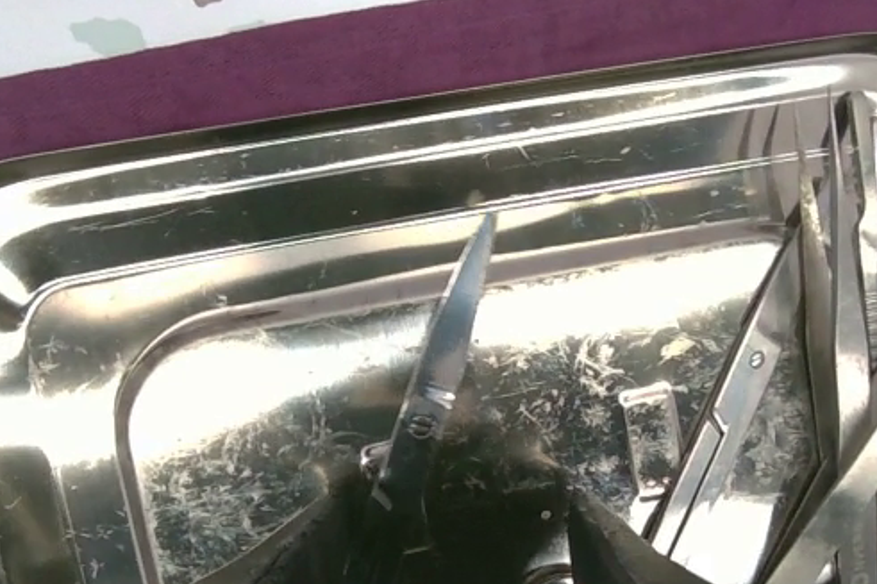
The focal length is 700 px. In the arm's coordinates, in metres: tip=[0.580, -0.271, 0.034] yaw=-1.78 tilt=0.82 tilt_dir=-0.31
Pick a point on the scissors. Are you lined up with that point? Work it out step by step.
Scissors: pixel (392, 529)
Where the gripper would land, going straight down: (457, 496)
Gap right in the image ~ -0.014 m
Gap up in the image ~ -0.007 m
Image right, in the arm's axes = (cos(yaw), sin(yaw)) = (cos(-1.78), sin(-1.78)) = (-0.208, -0.978)
Image up, in the arm's axes = (-sin(yaw), cos(yaw)) = (0.978, -0.208)
Move = gap right * image right + gap up * image up = -0.014 * (-0.208, -0.978) + (-0.007) * (0.978, -0.208) = (-0.004, 0.015) m
Goal = tip + move = (0.580, -0.271) + (-0.004, 0.015) = (0.576, -0.256) m
Distance to move = sqrt((-0.004)**2 + 0.015**2) = 0.016 m
Lined up (within 0.02 m)? 0.016 < 0.02, so yes
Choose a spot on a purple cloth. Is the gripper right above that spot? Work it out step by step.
Purple cloth: pixel (670, 6)
Where the gripper would land, going straight down: (457, 496)
Gap right in the image ~ 0.049 m
Gap up in the image ~ 0.112 m
Image right, in the arm's axes = (cos(yaw), sin(yaw)) = (cos(-1.78), sin(-1.78)) = (-0.208, -0.978)
Image up, in the arm's axes = (-sin(yaw), cos(yaw)) = (0.978, -0.208)
Move = gap right * image right + gap up * image up = 0.049 * (-0.208, -0.978) + 0.112 * (0.978, -0.208) = (0.099, -0.071) m
Goal = tip + move = (0.580, -0.271) + (0.099, -0.071) = (0.679, -0.342) m
Distance to move = sqrt(0.099**2 + (-0.071)**2) = 0.122 m
Lined up (within 0.02 m)? 0.122 >= 0.02, so no
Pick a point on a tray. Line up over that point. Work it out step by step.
Tray: pixel (167, 324)
Where the gripper would land, going straight down: (457, 496)
Gap right in the image ~ -0.061 m
Gap up in the image ~ 0.038 m
Image right, in the arm's axes = (cos(yaw), sin(yaw)) = (cos(-1.78), sin(-1.78)) = (-0.208, -0.978)
Image up, in the arm's axes = (-sin(yaw), cos(yaw)) = (0.978, -0.208)
Move = gap right * image right + gap up * image up = -0.061 * (-0.208, -0.978) + 0.038 * (0.978, -0.208) = (0.050, 0.052) m
Goal = tip + move = (0.580, -0.271) + (0.050, 0.052) = (0.630, -0.219) m
Distance to move = sqrt(0.050**2 + 0.052**2) = 0.072 m
Lined up before the move (within 0.02 m)? 0.072 >= 0.02, so no
